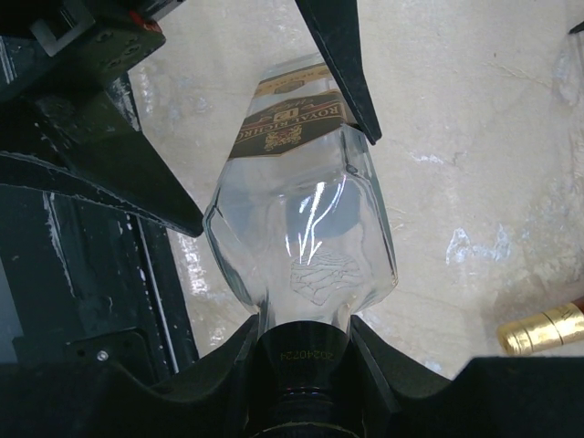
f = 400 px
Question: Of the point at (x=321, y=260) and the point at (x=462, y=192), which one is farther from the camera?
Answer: For the point at (x=462, y=192) versus the point at (x=321, y=260), the deeper object is the point at (x=462, y=192).

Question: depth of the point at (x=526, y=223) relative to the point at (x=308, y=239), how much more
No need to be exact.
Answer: How much farther the point at (x=526, y=223) is than the point at (x=308, y=239) from the camera: 0.21m.

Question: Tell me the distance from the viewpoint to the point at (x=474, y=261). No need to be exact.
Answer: From the lens, the point at (x=474, y=261) is about 0.34m away.

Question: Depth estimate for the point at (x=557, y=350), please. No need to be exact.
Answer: Along the camera's viewing axis, the point at (x=557, y=350) is 0.35m out.

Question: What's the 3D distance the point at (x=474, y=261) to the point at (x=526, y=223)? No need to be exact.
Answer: The direct distance between the point at (x=474, y=261) and the point at (x=526, y=223) works out to 0.06m.

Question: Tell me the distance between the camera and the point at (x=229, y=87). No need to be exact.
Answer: Relative to the camera, the point at (x=229, y=87) sits at a depth of 0.33m.

